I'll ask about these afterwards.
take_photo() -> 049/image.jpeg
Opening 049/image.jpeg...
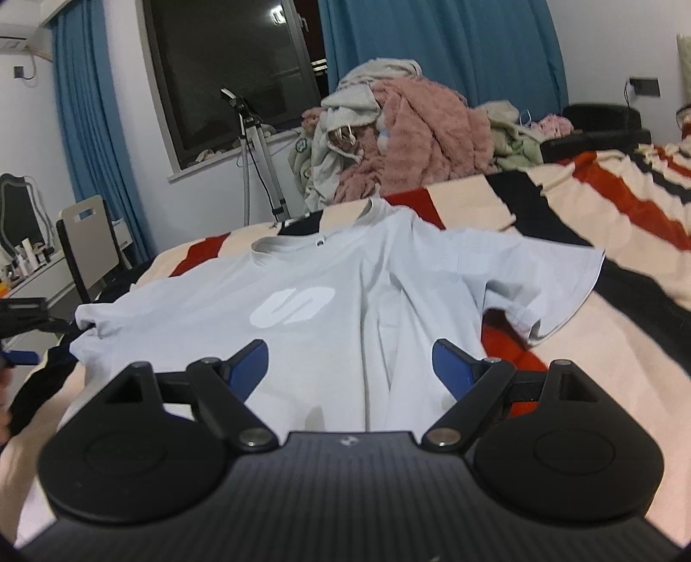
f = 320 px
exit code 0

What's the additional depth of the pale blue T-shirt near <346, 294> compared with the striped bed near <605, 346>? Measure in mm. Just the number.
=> 142
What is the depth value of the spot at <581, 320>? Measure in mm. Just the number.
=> 237
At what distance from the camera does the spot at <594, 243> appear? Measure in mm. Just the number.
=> 333
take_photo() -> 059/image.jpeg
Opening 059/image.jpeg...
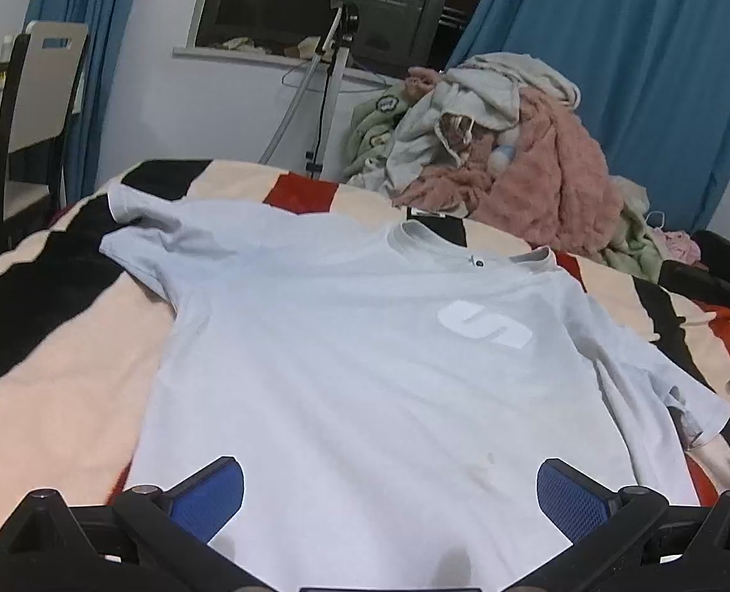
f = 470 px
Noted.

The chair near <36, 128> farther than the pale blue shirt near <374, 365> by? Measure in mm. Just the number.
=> 621
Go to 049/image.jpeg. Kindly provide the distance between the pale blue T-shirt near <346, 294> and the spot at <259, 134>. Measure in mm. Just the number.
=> 1219
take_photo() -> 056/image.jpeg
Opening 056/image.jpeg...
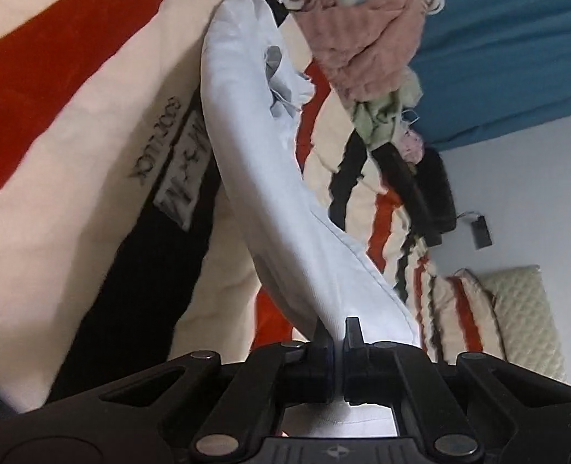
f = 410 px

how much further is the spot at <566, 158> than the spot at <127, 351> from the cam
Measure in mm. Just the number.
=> 1519
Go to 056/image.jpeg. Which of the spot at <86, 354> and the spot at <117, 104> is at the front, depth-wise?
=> spot at <86, 354>
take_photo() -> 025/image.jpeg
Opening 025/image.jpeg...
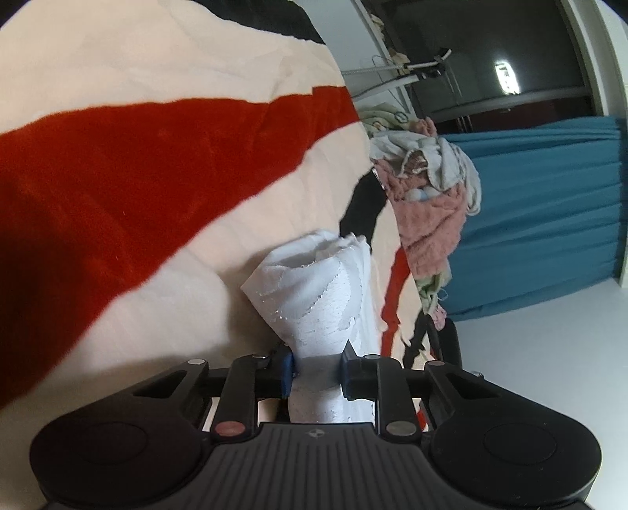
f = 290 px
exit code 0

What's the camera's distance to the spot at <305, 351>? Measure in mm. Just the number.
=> 126
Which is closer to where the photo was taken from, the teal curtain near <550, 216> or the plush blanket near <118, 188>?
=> plush blanket
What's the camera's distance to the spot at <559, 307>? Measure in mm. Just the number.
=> 1683
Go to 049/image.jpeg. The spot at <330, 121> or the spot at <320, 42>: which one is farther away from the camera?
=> spot at <320, 42>
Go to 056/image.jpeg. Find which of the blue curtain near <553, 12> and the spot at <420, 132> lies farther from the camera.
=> spot at <420, 132>
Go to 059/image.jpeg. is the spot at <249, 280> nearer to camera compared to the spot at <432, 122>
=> Yes.
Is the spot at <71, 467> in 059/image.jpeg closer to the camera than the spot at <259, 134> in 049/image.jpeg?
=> Yes.
